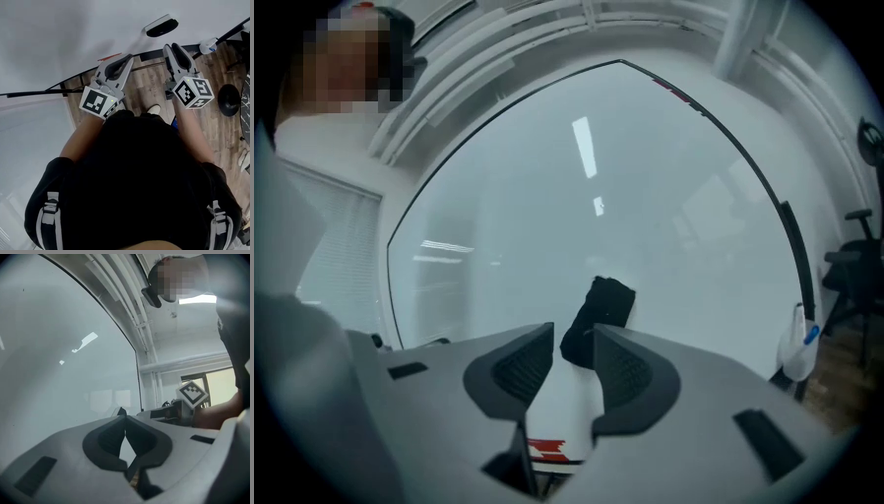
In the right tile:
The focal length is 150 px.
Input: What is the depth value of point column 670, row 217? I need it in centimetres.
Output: 18.9
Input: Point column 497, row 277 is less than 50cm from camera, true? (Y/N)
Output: Y
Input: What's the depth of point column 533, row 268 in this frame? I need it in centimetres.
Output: 23.2
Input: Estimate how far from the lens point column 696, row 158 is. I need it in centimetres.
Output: 18.8
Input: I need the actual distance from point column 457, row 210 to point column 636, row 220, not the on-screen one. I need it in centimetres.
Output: 38.7
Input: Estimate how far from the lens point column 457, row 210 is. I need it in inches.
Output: 12.0
